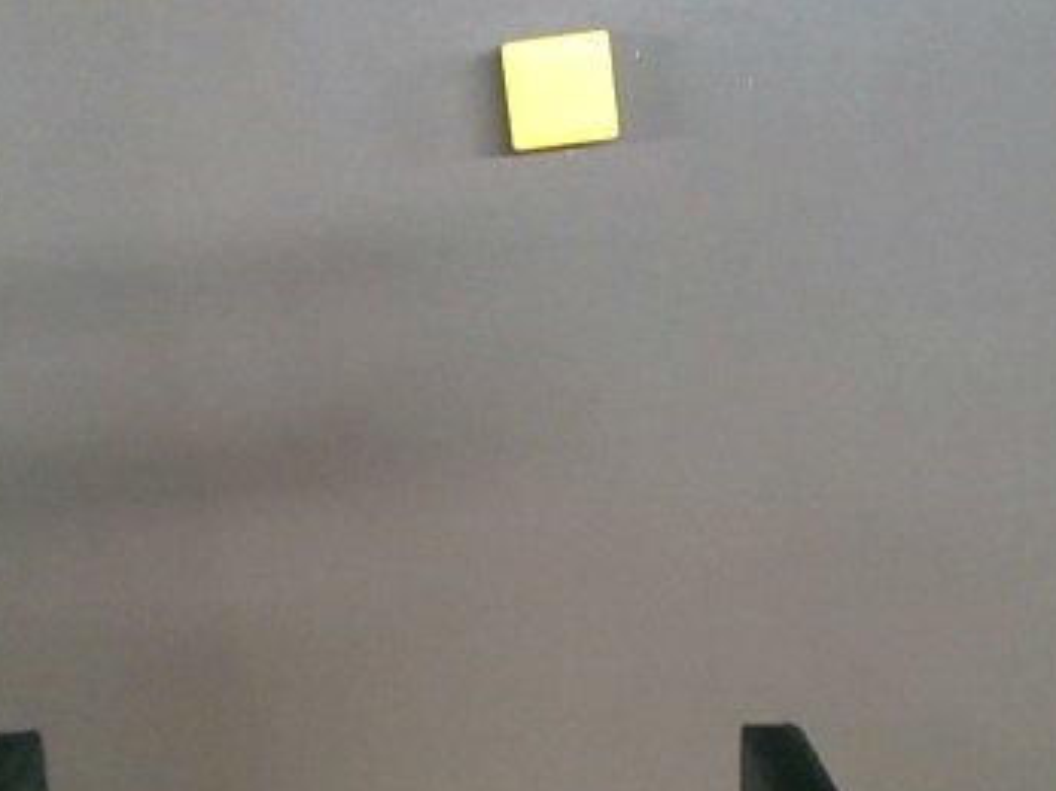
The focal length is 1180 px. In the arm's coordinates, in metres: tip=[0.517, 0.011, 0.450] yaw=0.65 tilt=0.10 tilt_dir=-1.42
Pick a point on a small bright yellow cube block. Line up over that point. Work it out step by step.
Small bright yellow cube block: at (558, 77)
Going straight down, the gripper lands at: (484, 256)
Offset right in the image ≈ 0.036 m
Offset up in the image ≈ 0.091 m
Image right, in the arm's axes = (cos(yaw), sin(yaw)) = (cos(0.65), sin(0.65)) = (0.796, 0.605)
Image up, in the arm's axes = (-sin(yaw), cos(yaw)) = (-0.605, 0.796)
Move = offset right · image right + offset up · image up = 0.036 · (0.796, 0.605) + 0.091 · (-0.605, 0.796) = (-0.026, 0.094) m
Goal = tip + move = (0.517, 0.011) + (-0.026, 0.094) = (0.491, 0.105) m
Length of the move = √((-0.026)² + 0.094²) = 0.098 m
Lined up to begin with (within 0.02 m)? 0.098 ≥ 0.02, so no
